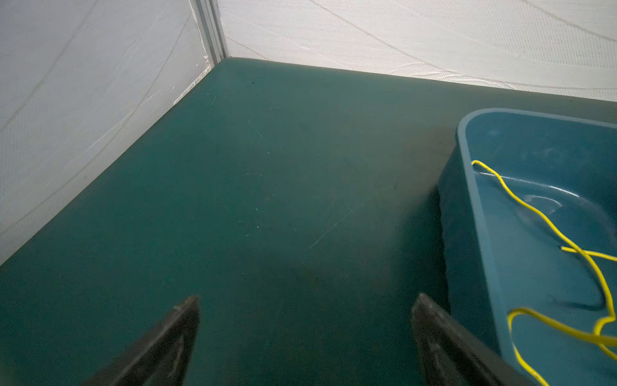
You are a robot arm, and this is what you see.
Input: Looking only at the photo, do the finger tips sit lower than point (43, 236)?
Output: yes
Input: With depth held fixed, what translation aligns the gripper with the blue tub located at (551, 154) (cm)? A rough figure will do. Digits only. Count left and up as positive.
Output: (-23, +2)
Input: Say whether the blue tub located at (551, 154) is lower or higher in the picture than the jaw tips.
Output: higher
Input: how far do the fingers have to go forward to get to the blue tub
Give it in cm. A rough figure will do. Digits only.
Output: 12
